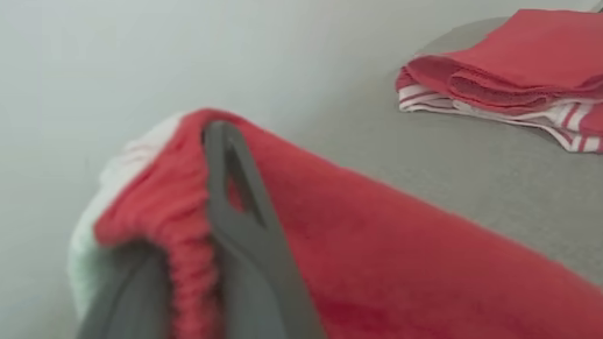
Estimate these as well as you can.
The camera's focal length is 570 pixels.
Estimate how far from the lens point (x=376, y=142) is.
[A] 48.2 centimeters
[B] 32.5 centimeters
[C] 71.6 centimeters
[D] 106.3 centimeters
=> [A]
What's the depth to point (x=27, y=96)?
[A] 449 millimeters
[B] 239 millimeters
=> [A]
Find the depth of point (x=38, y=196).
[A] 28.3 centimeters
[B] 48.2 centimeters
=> [B]
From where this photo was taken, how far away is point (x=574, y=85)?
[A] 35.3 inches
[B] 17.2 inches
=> [B]
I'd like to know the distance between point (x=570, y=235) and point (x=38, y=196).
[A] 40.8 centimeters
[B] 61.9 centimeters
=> [A]
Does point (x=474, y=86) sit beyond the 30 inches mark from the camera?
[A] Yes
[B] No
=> [B]
